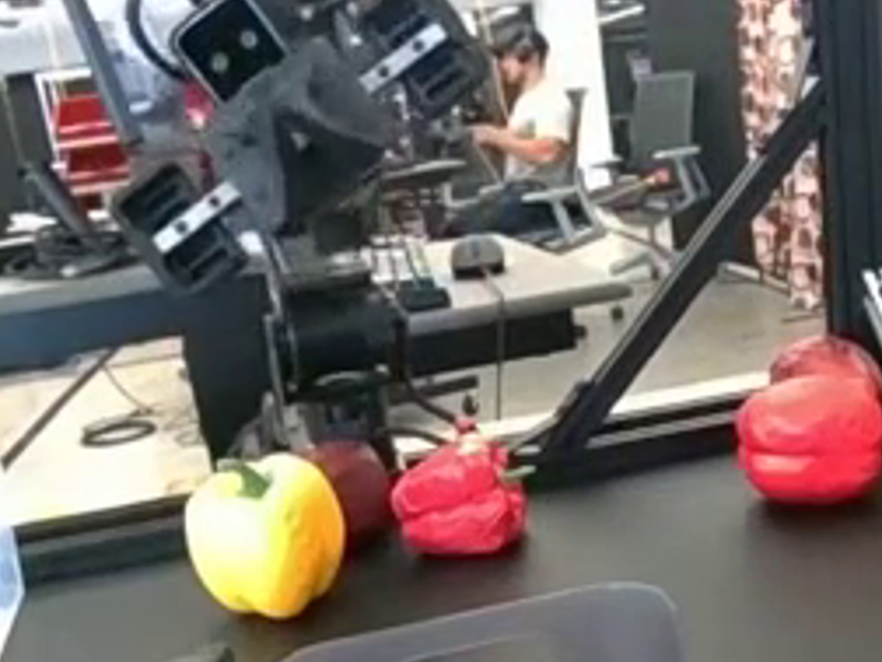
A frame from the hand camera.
Query: Seen from the camera, in which direction would pushing the red pepper at pixel (813, 418) sideways never bring it nearer to the yellow bell pepper at pixel (260, 506): left or right? Format: JSON
Result: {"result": "right"}
Query: If the yellow bell pepper at pixel (260, 506) is pushed straight away from the red pepper at pixel (813, 418), which way does the yellow bell pepper at pixel (260, 506) slide in the image, left or right? Format: JSON
Result: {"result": "left"}
